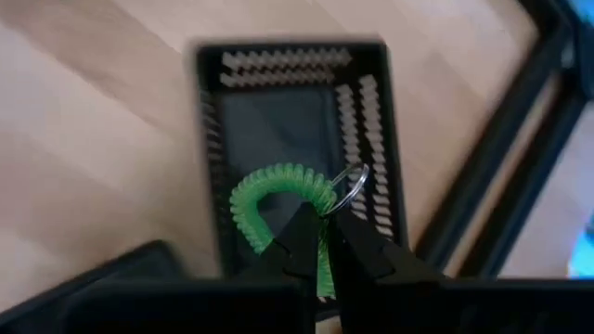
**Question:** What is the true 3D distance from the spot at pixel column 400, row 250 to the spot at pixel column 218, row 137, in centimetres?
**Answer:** 15.0 centimetres.

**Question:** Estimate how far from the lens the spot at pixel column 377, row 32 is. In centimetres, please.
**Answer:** 23.7 centimetres.

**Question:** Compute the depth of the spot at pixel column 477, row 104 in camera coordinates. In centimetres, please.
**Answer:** 27.1 centimetres.

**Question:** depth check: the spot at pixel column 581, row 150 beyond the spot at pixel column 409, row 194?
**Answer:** Yes.

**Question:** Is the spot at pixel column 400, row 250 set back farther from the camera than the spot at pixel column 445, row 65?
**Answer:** No.

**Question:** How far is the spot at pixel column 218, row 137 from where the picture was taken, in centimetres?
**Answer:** 19.4 centimetres.

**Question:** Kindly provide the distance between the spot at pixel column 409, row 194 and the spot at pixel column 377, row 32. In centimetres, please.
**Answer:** 13.4 centimetres.

